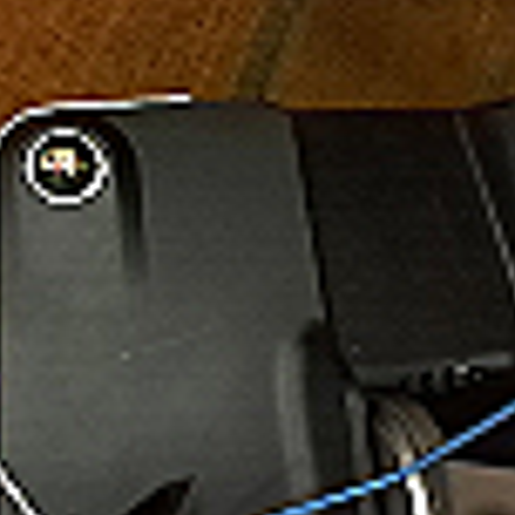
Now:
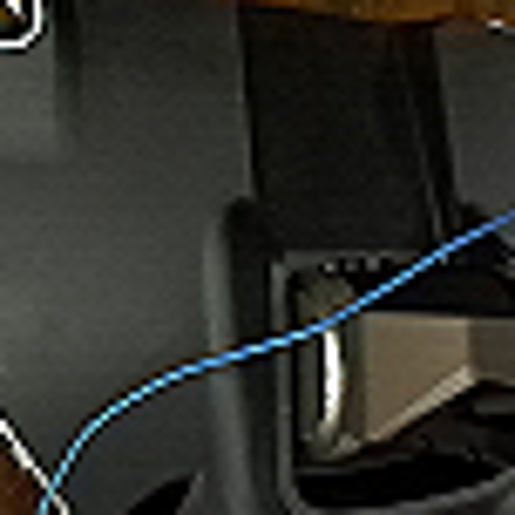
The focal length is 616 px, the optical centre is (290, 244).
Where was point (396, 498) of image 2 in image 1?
out of view
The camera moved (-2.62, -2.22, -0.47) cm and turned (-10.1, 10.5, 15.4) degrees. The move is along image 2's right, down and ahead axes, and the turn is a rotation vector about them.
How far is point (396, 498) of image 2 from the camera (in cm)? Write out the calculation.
Same point in image 1: out of view, so can't triangulate
Depth ~ 43.0 cm
